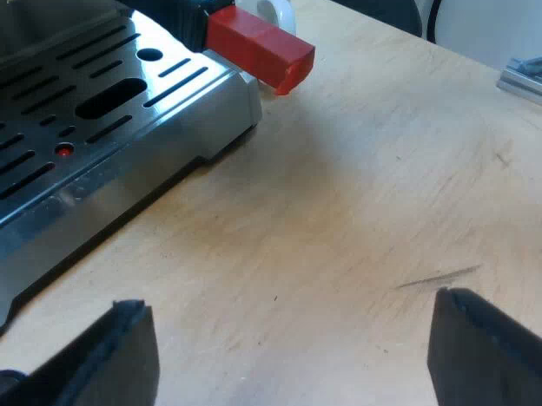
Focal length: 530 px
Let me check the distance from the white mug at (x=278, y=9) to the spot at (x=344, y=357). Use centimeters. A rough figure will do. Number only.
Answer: 27
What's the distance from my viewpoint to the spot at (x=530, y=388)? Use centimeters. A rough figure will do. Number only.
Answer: 8
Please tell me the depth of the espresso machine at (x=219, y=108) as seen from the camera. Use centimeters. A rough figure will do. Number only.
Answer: 38
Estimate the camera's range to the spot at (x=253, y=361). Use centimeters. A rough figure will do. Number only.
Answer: 30
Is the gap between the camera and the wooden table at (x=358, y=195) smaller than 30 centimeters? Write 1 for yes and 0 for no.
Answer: 0
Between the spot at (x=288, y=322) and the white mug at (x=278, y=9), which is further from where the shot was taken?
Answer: white mug at (x=278, y=9)
